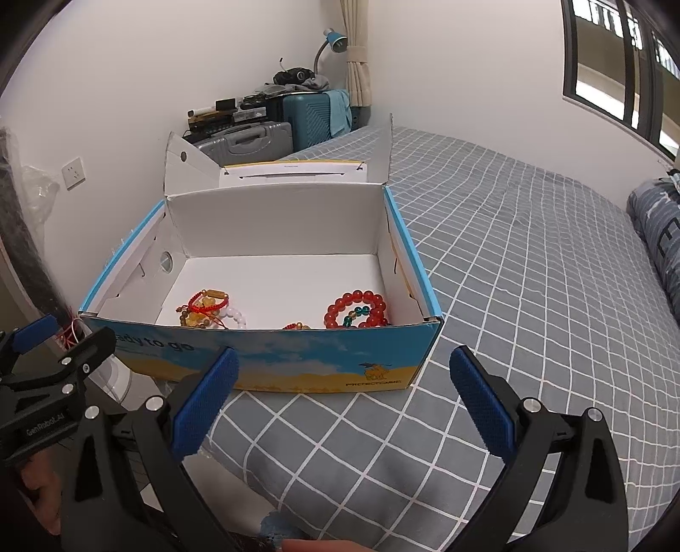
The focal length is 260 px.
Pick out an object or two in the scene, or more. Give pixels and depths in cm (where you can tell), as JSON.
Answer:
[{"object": "rolled dark quilt", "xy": [658, 246]}, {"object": "red bead bracelet", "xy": [357, 307]}, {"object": "grey checked sheet", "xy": [531, 276], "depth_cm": 39.4}]

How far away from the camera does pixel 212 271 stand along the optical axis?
0.37 m

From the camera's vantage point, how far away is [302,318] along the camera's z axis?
1.025 feet

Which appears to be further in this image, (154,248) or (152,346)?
(154,248)

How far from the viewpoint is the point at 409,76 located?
980 mm

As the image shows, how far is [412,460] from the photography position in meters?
0.18

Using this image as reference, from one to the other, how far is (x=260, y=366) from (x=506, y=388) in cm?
18.3

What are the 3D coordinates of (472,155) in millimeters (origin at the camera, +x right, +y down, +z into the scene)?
(523, -507, 921)

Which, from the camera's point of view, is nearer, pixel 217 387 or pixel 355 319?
pixel 217 387

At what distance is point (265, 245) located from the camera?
0.39 m

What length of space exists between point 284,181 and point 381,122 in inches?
38.21

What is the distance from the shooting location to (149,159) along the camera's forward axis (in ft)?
2.35

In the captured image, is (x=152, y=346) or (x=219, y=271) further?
(x=219, y=271)

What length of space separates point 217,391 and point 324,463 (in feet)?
0.51

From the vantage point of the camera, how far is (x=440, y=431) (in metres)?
0.21

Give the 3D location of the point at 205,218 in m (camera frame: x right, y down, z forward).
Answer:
(-0.213, -0.088, 0.347)

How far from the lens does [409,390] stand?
247mm

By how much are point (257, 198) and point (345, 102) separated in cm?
104.2
